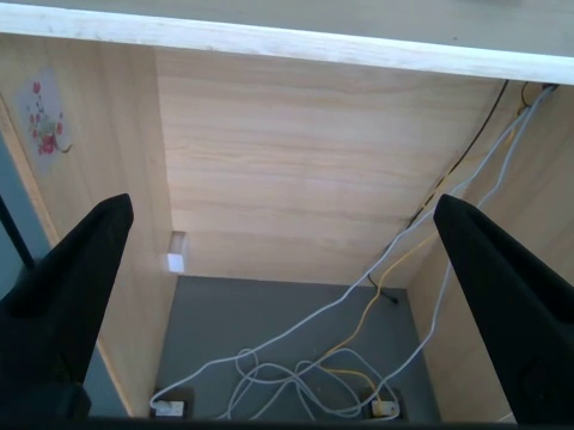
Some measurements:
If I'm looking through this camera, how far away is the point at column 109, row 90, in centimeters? ~51.3 centimeters
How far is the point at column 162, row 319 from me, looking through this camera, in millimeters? ~986 millimeters
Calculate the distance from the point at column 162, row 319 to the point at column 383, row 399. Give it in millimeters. ~602 millimeters
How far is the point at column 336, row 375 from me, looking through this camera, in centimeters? ~107.3 centimeters
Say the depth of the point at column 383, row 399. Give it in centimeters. ~105.4 centimeters
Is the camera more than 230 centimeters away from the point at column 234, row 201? nope
